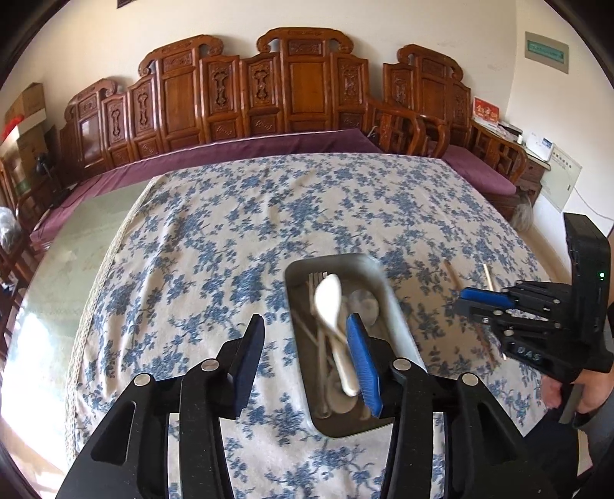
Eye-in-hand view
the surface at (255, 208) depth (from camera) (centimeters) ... 46
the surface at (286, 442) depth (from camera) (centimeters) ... 19
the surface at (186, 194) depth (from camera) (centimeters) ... 51
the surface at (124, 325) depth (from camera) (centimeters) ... 27
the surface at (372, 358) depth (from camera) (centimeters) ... 9
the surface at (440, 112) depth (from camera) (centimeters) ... 112
